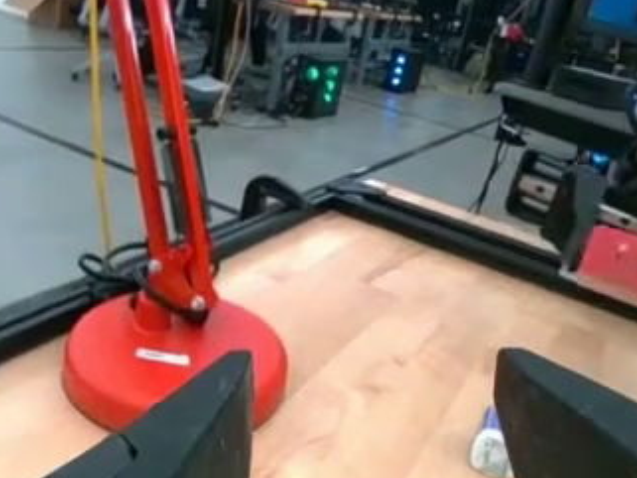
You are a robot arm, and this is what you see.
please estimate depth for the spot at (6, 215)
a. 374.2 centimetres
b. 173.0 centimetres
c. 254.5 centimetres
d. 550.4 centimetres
c. 254.5 centimetres
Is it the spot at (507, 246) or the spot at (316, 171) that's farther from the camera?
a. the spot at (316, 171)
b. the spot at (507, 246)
a. the spot at (316, 171)
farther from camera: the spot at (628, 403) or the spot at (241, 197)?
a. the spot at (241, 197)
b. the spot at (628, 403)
a. the spot at (241, 197)
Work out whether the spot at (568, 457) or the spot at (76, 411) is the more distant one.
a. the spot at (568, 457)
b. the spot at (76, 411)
b. the spot at (76, 411)
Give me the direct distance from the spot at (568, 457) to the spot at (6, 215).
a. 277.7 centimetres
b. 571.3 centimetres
a. 277.7 centimetres
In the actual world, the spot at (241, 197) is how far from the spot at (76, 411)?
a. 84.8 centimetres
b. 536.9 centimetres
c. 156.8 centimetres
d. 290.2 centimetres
d. 290.2 centimetres
